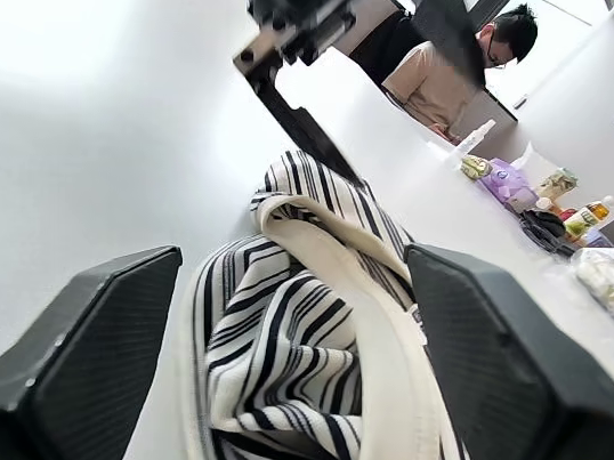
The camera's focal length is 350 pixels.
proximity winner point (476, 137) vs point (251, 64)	Point (251, 64)
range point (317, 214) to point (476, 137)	92.4 cm
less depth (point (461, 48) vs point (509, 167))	Point (461, 48)
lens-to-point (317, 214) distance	21.8 cm
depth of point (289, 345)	14.5 cm
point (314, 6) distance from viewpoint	16.7 cm
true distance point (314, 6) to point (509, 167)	89.3 cm
